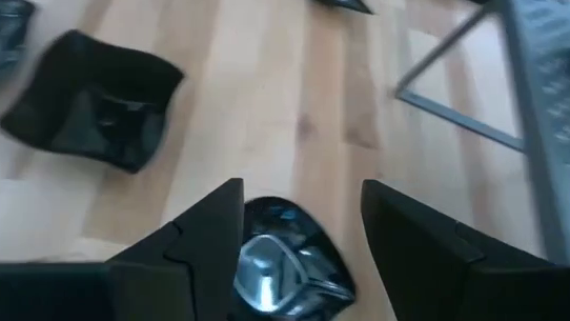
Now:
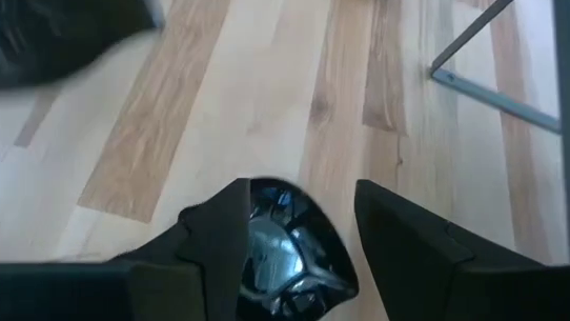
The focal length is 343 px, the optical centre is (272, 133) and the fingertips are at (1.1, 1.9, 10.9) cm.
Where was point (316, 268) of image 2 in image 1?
[315, 278]
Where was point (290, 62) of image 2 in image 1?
[274, 86]
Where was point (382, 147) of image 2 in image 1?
[361, 162]
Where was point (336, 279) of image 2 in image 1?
[335, 287]
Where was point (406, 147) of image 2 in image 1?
[381, 161]
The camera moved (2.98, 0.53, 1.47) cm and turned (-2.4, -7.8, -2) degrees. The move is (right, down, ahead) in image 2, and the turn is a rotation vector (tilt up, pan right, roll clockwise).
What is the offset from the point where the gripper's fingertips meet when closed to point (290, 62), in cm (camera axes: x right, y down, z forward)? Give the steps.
Match in image 1: (274, 86)
Lens distortion: small
Without the rotation = (274, 86) rotated by (2.4, 7.8, 2) degrees = (323, 72)
Parallax in x = 323 - 290 = 33 px
Pixels from centre = 323 - 272 = 51 px
Depth = (focal length × move right - pixels from centre × move ahead) / parallax = (343 × 2.98 - 51 × 1.47) / 33 = (1022.14 - 74.97) / 33 = 947.17 / 33 = 28.7 cm
Right of the camera = (x - centre x) × depth / focal length = (290 - 272) × 28.7 / 343 = 1.5 cm
Down from the camera = (y - centre y) × depth / focal length = (62 - 133) × 28.7 / 343 = -5.9 cm
From the fingertips = (right, down, depth) - fingertips = (1.5, -5.9, 28.7) - (1.1, 1.9, 10.9) = (0.4, -7.8, 17.8) cm
Would closing now pinch that exact spot? no
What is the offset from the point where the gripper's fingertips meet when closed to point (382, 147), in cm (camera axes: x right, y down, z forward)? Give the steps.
Match in image 1: (361, 162)
Lens distortion: small
Without the rotation = (361, 162) rotated by (2.4, 7.8, 2) degrees = (412, 153)
Parallax in x = 412 - 382 = 30 px
Pixels from centre = 412 - 272 = 140 px
Depth = (focal length × move right - pixels from centre × move ahead) / parallax = (343 × 2.98 - 140 × 1.47) / 30 = (1022.14 - 205.8) / 30 = 816.34 / 30 = 27.2 cm
Right of the camera = (x - centre x) × depth / focal length = (382 - 272) × 27.2 / 343 = 8.7 cm
Down from the camera = (y - centre y) × depth / focal length = (147 - 133) × 27.2 / 343 = 1.1 cm
From the fingertips = (right, down, depth) - fingertips = (8.7, 1.1, 27.2) - (1.1, 1.9, 10.9) = (7.6, -0.8, 16.3) cm
Would closing now pinch that exact spot? no
